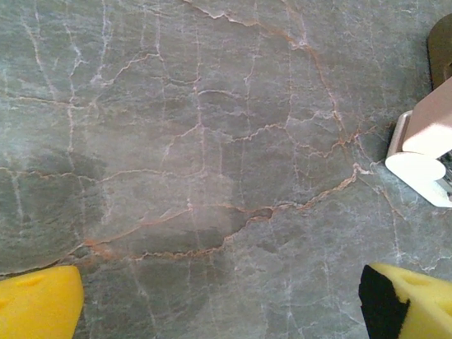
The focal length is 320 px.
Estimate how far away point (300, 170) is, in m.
0.144
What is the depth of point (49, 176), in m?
0.101
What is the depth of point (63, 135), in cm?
10.4
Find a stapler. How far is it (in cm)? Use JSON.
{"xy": [426, 157], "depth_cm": 14.6}
